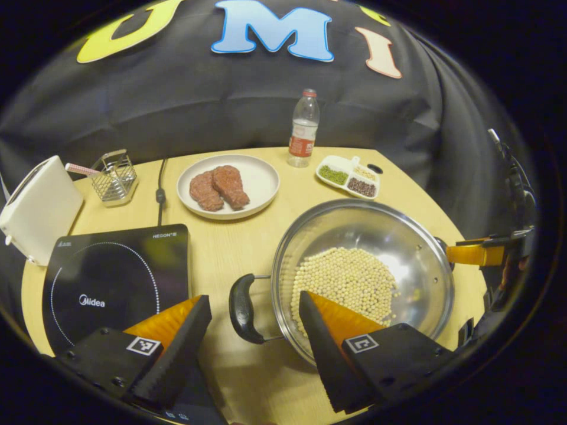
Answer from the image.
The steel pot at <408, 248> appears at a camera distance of 28 centimeters.
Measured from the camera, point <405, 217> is 28 centimeters away.
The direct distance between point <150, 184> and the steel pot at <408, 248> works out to 57 centimeters.
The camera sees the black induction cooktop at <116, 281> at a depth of 15 centimeters.
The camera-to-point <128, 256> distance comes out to 18 centimeters.
